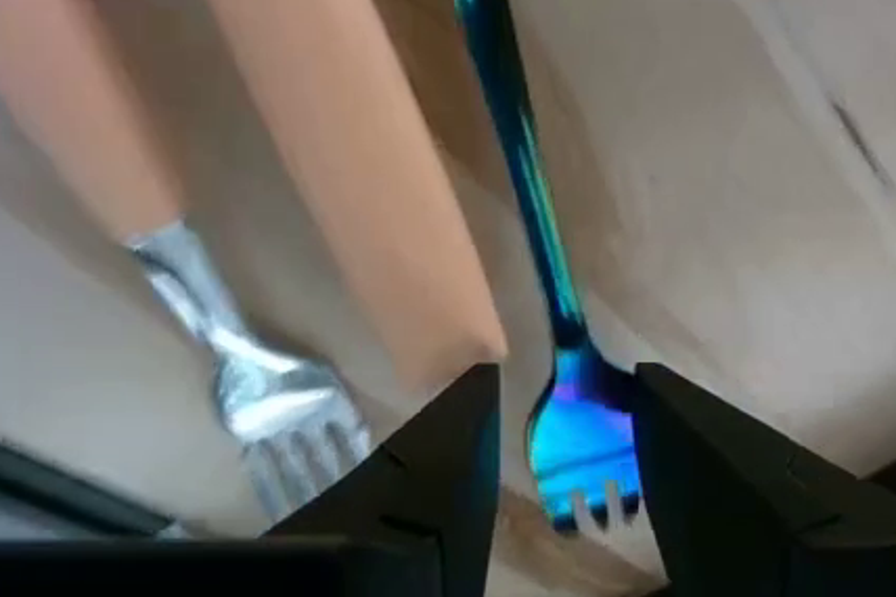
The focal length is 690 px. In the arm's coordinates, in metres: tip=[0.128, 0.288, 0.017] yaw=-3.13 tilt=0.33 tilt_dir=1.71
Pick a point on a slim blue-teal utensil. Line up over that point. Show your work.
Slim blue-teal utensil: pixel (578, 432)
Going straight down, the gripper lands at: (580, 360)
Offset right in the image ≈ 0.000 m
Offset up in the image ≈ -0.015 m
Image right, in the arm's axes = (cos(yaw), sin(yaw)) = (cos(-3.13), sin(-3.13)) = (-1.000, -0.012)
Image up, in the arm's axes = (-sin(yaw), cos(yaw)) = (0.012, -1.000)
Move = offset right × image right + offset up × image up = 0.000 × (-1.000, -0.012) + (-0.015) × (0.012, -1.000) = (0.000, 0.015) m
New position = tip + move = (0.128, 0.288) + (0.000, 0.015) = (0.128, 0.303) m
Distance to move = √(0.000² + 0.015²) = 0.015 m
Lined up before the move (within 0.02 m)? 0.015 < 0.02, so yes
